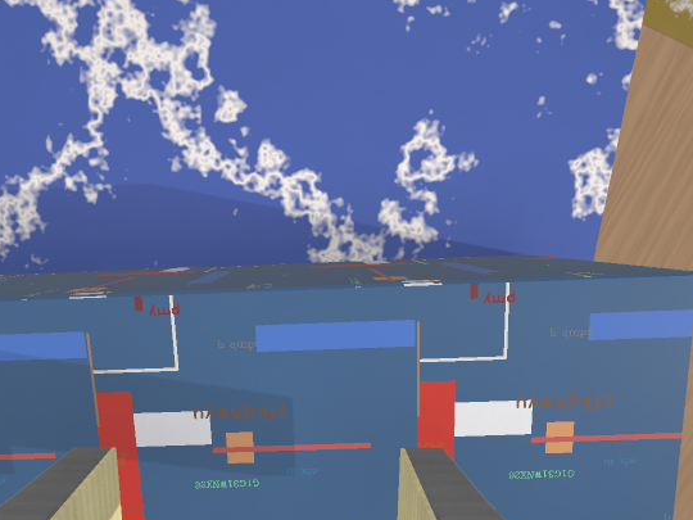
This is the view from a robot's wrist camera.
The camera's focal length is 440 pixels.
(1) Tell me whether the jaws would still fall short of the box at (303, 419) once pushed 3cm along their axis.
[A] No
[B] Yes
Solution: A
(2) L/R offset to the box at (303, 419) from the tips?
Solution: right 1.0cm
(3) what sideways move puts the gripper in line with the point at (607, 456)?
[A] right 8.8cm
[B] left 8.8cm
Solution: A
